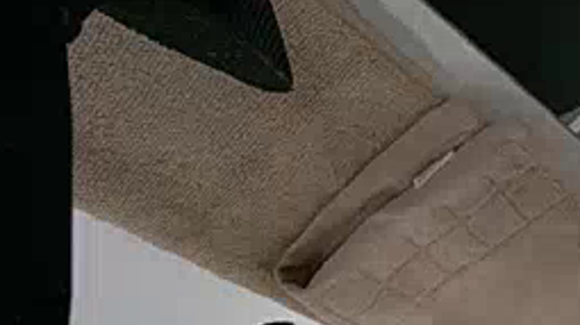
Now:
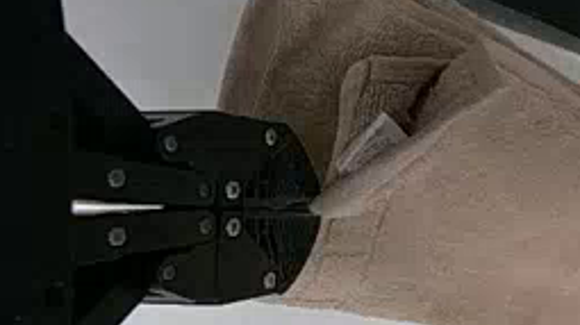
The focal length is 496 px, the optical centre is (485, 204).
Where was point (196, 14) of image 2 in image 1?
out of view
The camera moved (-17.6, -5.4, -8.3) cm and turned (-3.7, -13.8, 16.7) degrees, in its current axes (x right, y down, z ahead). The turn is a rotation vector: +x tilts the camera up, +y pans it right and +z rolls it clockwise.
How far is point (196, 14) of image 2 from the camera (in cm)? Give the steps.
In image 1: out of view, so can't triangulate
Depth: about 21.3 cm
